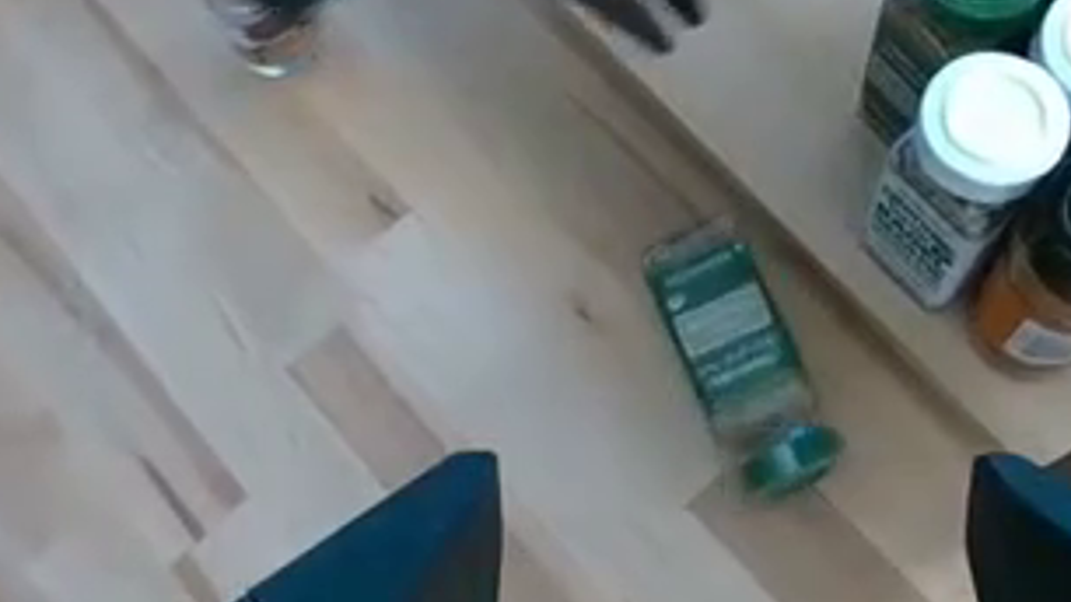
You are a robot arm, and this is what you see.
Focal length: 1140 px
(1) Using top-left origin pixel coordinates, which of the white lid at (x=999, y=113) or the green-lidded spice jar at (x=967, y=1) has the maximum vertical coordinate? Return JSON.
Solution: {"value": "the white lid"}
(2) If you rotated this photo by 180 degrees, would the green-lidded spice jar be the lower of the two, compared with the white lid? Return JSON.
Solution: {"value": "yes"}
